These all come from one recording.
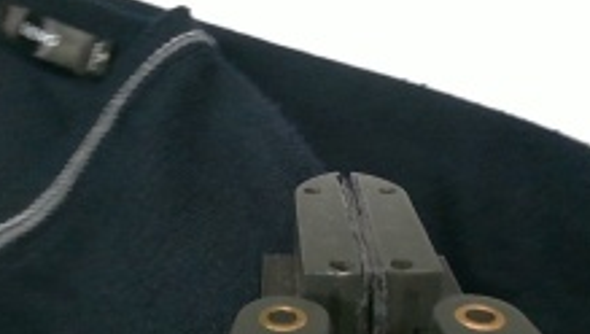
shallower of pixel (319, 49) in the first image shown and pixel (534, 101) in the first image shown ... pixel (534, 101) in the first image shown
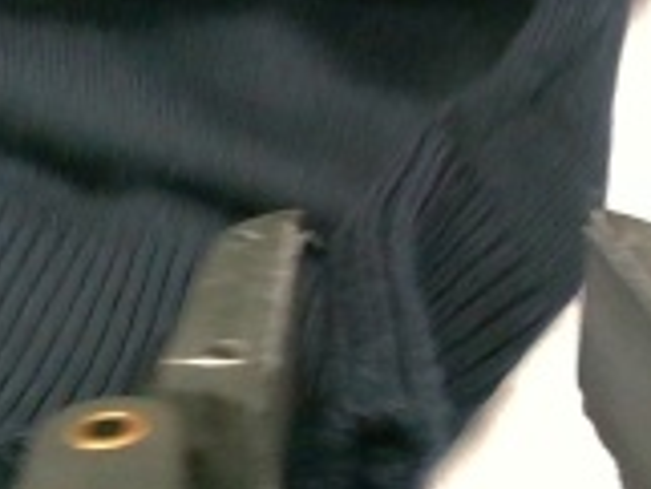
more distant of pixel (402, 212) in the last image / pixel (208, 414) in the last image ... pixel (402, 212) in the last image
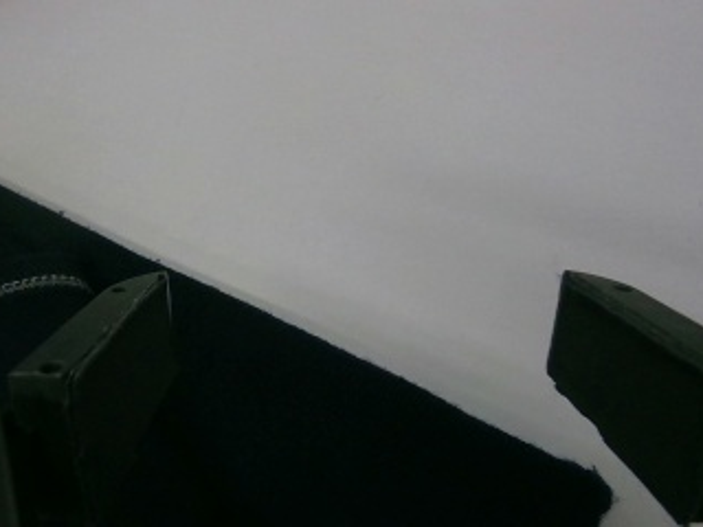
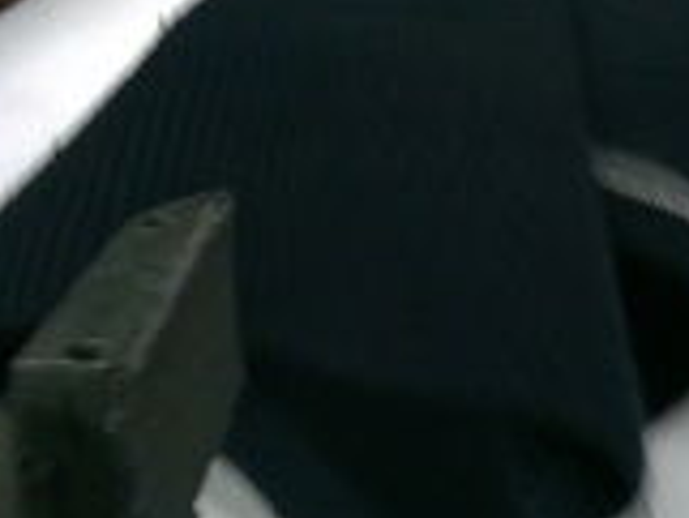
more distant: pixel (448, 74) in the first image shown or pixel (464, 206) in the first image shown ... pixel (448, 74) in the first image shown
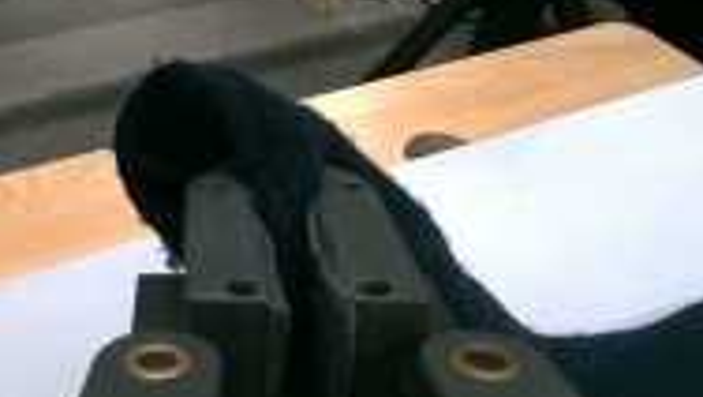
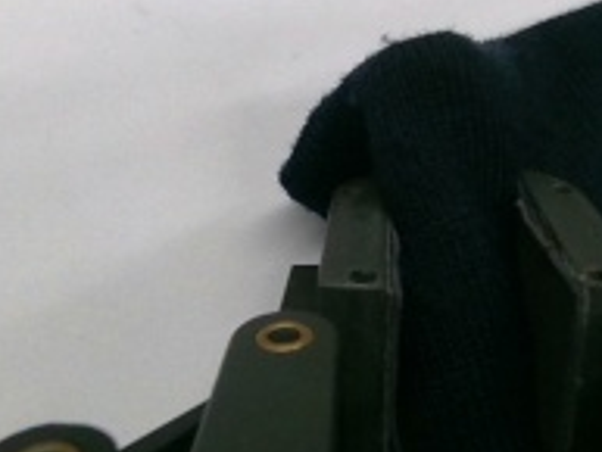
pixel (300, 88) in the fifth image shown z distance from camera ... 1603 millimeters
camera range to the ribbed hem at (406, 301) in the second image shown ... 112 millimeters
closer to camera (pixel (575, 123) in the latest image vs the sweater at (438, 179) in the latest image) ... the sweater at (438, 179) in the latest image
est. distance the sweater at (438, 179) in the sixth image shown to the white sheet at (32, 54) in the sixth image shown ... 90 millimeters
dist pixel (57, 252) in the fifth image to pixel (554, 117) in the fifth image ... 339 millimeters
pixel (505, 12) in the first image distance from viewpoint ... 239 millimeters
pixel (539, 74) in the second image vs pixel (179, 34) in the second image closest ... pixel (539, 74) in the second image
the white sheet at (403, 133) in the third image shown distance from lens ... 203 millimeters
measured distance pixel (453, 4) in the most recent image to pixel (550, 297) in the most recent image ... 95 millimeters
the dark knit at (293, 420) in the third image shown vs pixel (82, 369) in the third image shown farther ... the dark knit at (293, 420) in the third image shown
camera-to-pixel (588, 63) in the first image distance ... 216 millimeters
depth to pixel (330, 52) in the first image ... 243 millimeters
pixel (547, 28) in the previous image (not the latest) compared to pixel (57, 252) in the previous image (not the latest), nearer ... pixel (57, 252) in the previous image (not the latest)
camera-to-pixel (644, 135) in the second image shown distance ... 152 millimeters
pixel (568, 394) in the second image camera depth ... 127 millimeters
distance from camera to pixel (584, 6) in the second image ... 159 millimeters
